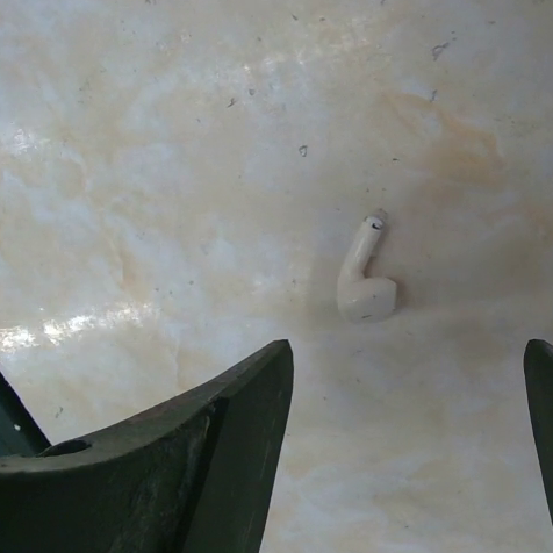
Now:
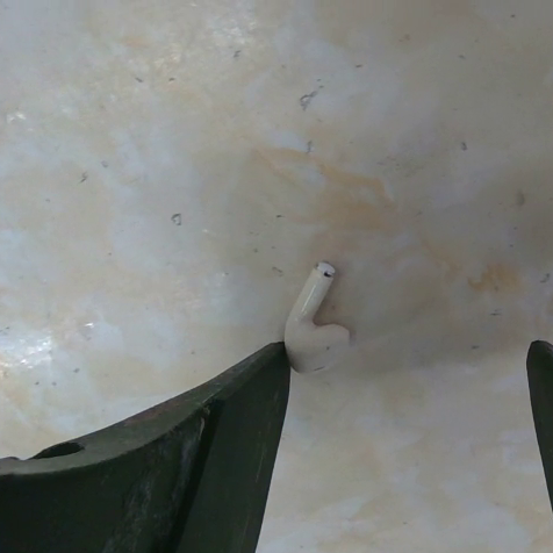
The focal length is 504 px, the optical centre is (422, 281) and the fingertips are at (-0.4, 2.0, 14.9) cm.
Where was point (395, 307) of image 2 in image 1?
[486, 265]
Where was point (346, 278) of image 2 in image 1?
[446, 229]
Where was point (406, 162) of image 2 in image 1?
[521, 120]
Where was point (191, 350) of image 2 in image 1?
[290, 278]
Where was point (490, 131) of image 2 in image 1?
out of view
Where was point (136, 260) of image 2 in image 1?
[261, 185]
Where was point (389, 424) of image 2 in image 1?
[463, 385]
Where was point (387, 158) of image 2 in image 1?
[504, 115]
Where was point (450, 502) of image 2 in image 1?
[508, 476]
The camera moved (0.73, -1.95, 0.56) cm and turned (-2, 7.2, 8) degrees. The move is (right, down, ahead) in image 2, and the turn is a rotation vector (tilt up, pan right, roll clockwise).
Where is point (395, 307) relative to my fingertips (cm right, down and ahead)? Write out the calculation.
In image 1: (486, 265)
Lens distortion: small
Corrected for the turn = (486, 265) rotated by (2, -7.2, -8) degrees = (419, 243)
Shift in y = 243 − 307 = -64 px
Pixels from centre = 243 − 281 = -38 px
Depth = (focal length × move down − pixels from centre × move ahead) ÷ shift = (504 × (-1.95) − (-38) × 0.56) ÷ (-64) = (-982.8 − (-21.28)) ÷ (-64) = -961.52 ÷ (-64) = 15.0 cm
Right of the camera = (x − centre x) × depth ÷ focal length = (395 − 422) × 15.0 ÷ 504 = -0.8 cm
Down from the camera = (y − centre y) × depth ÷ focal length = (307 − 281) × 15.0 ÷ 504 = 0.8 cm
Offset = (right, down, depth) − fingertips = (-0.8, 0.8, 15.0) − (-0.4, 2.0, 14.9) = (-0.4, -1.2, 0.1) cm
Would closing now pinch that exact spot? maybe
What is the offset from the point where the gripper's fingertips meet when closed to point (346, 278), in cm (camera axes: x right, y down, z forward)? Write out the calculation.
In image 1: (446, 229)
Lens distortion: small
Corrected for the turn = (446, 229) rotated by (2, -7.2, -8) degrees = (374, 213)
Shift in y = 213 − 278 = -65 px
Pixels from centre = 213 − 281 = -68 px
Depth = (focal length × move down − pixels from centre × move ahead) ÷ shift = (504 × (-1.95) − (-68) × 0.56) ÷ (-65) = (-982.8 − (-38.08)) ÷ (-65) = -944.72 ÷ (-65) = 14.5 cm
Right of the camera = (x − centre x) × depth ÷ focal length = (346 − 422) × 14.5 ÷ 504 = -2.2 cm
Down from the camera = (y − centre y) × depth ÷ focal length = (278 − 281) × 14.5 ÷ 504 = -0.1 cm
Offset = (right, down, depth) − fingertips = (-2.2, -0.1, 14.5) − (-0.4, 2.0, 14.9) = (-1.8, -2.1, -0.4) cm
Would closing now pinch that exact spot? maybe
